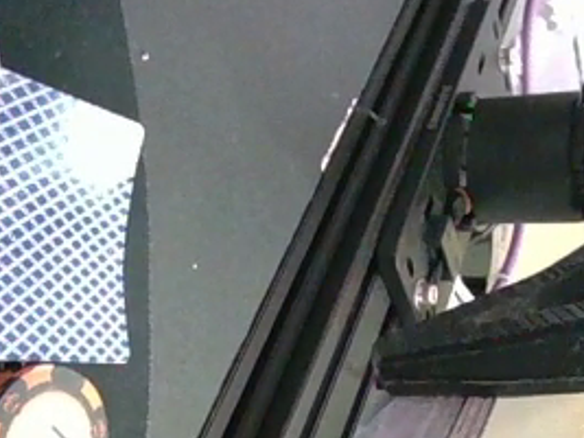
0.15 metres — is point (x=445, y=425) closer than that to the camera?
Yes.
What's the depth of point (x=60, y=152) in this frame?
20.1 centimetres.
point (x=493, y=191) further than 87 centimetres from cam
No.
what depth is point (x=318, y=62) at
32.9 centimetres.
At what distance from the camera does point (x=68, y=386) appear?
19.1 centimetres.
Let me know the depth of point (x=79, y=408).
19.3 centimetres.
